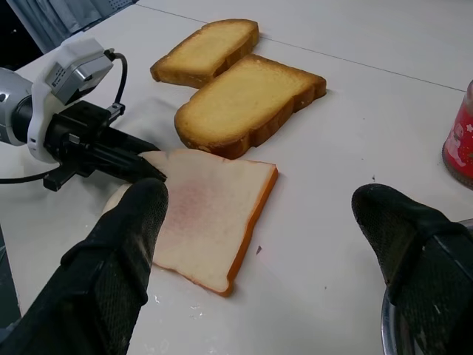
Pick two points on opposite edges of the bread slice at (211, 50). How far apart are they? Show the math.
Real size: about 14.3 cm
Edge pixels: (167, 82), (252, 21)
Size in the image = sqrt((252 - 167)^2 + (82 - 21)^2) = 105 px
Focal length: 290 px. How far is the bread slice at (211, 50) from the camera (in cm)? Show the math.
Distance from the camera = focal length * real size / size in the image = 290 * 14.3 / 105 = 39.5 cm
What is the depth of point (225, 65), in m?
0.348
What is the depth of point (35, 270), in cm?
24.5
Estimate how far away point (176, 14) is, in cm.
53.5
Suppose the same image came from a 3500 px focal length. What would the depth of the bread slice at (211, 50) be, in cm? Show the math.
Distance from the camera = focal length * real size / size in the image = 3500 * 14.3 / 105 = 476.7 cm
